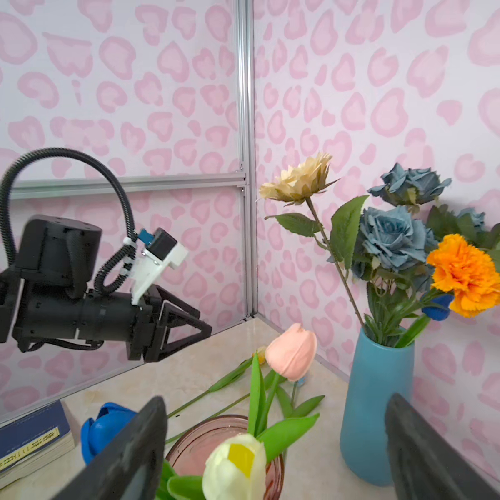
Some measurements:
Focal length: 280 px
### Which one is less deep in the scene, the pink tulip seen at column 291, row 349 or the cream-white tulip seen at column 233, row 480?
cream-white tulip

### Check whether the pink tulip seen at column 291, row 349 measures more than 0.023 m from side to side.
Yes

